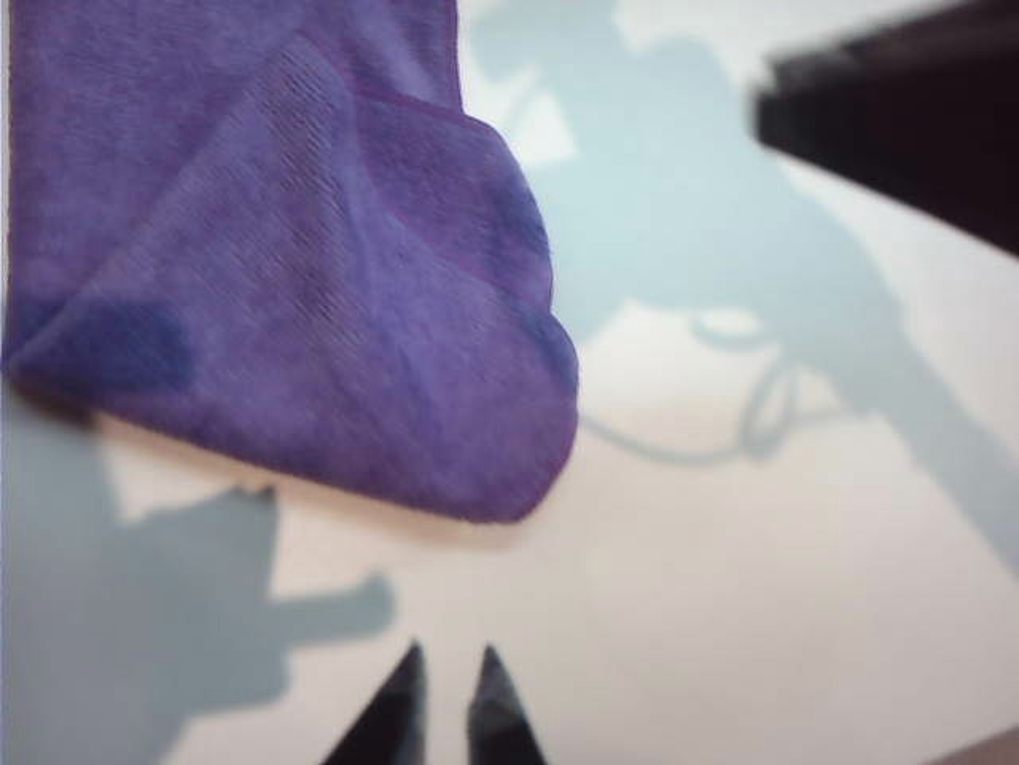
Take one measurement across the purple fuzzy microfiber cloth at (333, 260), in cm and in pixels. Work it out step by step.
True size ≈ 17.6 cm
Opposite edges: (11, 260), (548, 260)
Size in pixels = 548 − 11 = 537 px
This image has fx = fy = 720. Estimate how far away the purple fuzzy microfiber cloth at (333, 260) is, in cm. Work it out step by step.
Depth = focal length × true size ÷ size in pixels = 720 × 17.6 ÷ 537 = 23.6 cm
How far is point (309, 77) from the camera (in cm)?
23.4
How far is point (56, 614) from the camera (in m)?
0.212
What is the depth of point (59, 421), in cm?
22.0
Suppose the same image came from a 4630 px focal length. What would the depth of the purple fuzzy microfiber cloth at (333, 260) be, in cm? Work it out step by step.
Depth = focal length × true size ÷ size in pixels = 4630 × 17.6 ÷ 537 = 151.7 cm
